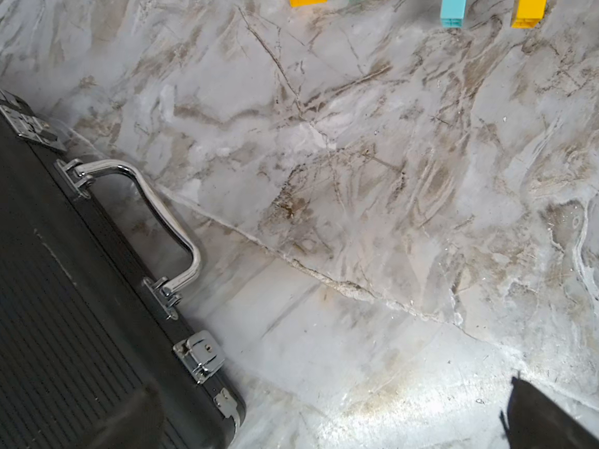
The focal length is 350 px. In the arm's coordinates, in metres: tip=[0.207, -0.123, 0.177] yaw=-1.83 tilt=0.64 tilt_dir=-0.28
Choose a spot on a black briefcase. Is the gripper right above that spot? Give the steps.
Black briefcase: at (13, 327)
Where the gripper would land: (330, 315)
Error right in the image ≈ -0.183 m
Error up in the image ≈ 0.002 m
Image right, in the arm's axes = (cos(yaw), sin(yaw)) = (cos(-1.83), sin(-1.83)) = (-0.256, -0.967)
Image up, in the arm's axes = (-sin(yaw), cos(yaw)) = (0.967, -0.256)
Move = error right * image right + error up * image up = -0.183 * (-0.256, -0.967) + 0.002 * (0.967, -0.256) = (0.049, 0.176) m
New position = tip + move = (0.207, -0.123) + (0.049, 0.176) = (0.256, 0.053) m
Distance to move = sqrt(0.049^2 + 0.176^2) = 0.183 m
Lined up (within 0.02 m)? 0.183 >= 0.02, so no
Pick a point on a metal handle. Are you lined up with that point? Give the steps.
Metal handle: at (82, 172)
Where the gripper would land: (330, 315)
Error right in the image ≈ -0.183 m
Error up in the image ≈ 0.098 m
Image right, in the arm's axes = (cos(yaw), sin(yaw)) = (cos(-1.83), sin(-1.83)) = (-0.256, -0.967)
Image up, in the arm's axes = (-sin(yaw), cos(yaw)) = (0.967, -0.256)
Move = error right * image right + error up * image up = -0.183 * (-0.256, -0.967) + 0.098 * (0.967, -0.256) = (0.142, 0.152) m
New position = tip + move = (0.207, -0.123) + (0.142, 0.152) = (0.349, 0.029) m
Distance to move = sqrt(0.142^2 + 0.152^2) = 0.208 m
Lined up (within 0.02 m)? 0.208 >= 0.02, so no
